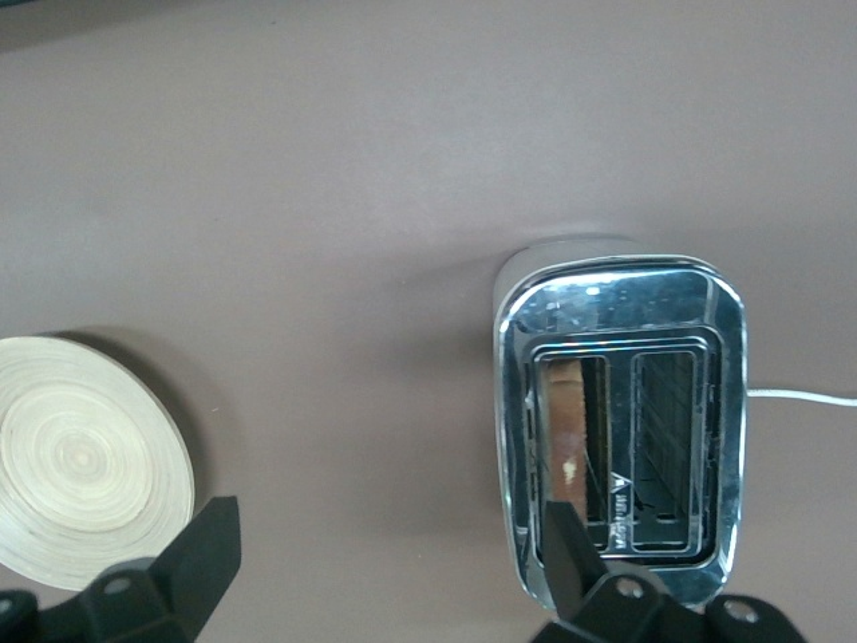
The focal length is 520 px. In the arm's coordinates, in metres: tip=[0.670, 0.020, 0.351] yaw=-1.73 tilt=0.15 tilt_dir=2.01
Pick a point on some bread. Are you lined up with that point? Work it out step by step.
Bread: pixel (568, 437)
Going straight down, the gripper lands at: (461, 312)
Gap right in the image: about 0.079 m
Gap up in the image: about -0.048 m
Image right, in the arm's axes = (cos(yaw), sin(yaw)) = (cos(-1.73), sin(-1.73)) = (-0.159, -0.987)
Image up, in the arm's axes = (-sin(yaw), cos(yaw)) = (0.987, -0.159)
Move = gap right * image right + gap up * image up = 0.079 * (-0.159, -0.987) + (-0.048) * (0.987, -0.159) = (-0.060, -0.070) m
New position = tip + move = (0.670, 0.020) + (-0.060, -0.070) = (0.610, -0.050) m
Distance to move = sqrt((-0.060)^2 + (-0.070)^2) = 0.092 m
Lined up (within 0.02 m)? 0.092 >= 0.02, so no
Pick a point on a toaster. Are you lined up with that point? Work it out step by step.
Toaster: pixel (620, 433)
Going straight down, the gripper lands at: (461, 312)
Gap right in the image: about 0.112 m
Gap up in the image: about -0.046 m
Image right, in the arm's axes = (cos(yaw), sin(yaw)) = (cos(-1.73), sin(-1.73)) = (-0.159, -0.987)
Image up, in the arm's axes = (-sin(yaw), cos(yaw)) = (0.987, -0.159)
Move = gap right * image right + gap up * image up = 0.112 * (-0.159, -0.987) + (-0.046) * (0.987, -0.159) = (-0.063, -0.103) m
New position = tip + move = (0.670, 0.020) + (-0.063, -0.103) = (0.607, -0.083) m
Distance to move = sqrt((-0.063)^2 + (-0.103)^2) = 0.121 m
Lined up (within 0.02 m)? 0.121 >= 0.02, so no
